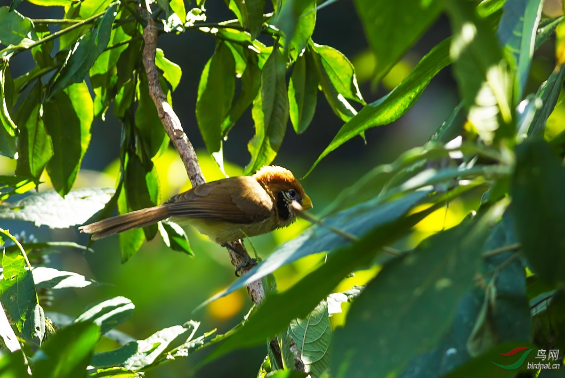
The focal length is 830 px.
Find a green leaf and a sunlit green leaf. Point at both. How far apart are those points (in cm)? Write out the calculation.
Green leaf: at (312, 286), depth ≈ 53.8 cm
Sunlit green leaf: at (392, 99), depth ≈ 66.5 cm
Difference across the image ≈ 15.1 cm
Depth difference = 66.5 - 53.8 = 12.7 cm
Straight-line distance = √(difference across the image² + depth difference²) = √(15.1² + 12.7²) = 19.7 cm
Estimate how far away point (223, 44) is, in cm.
83.6
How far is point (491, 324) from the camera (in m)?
0.531
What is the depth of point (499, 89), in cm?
50.6
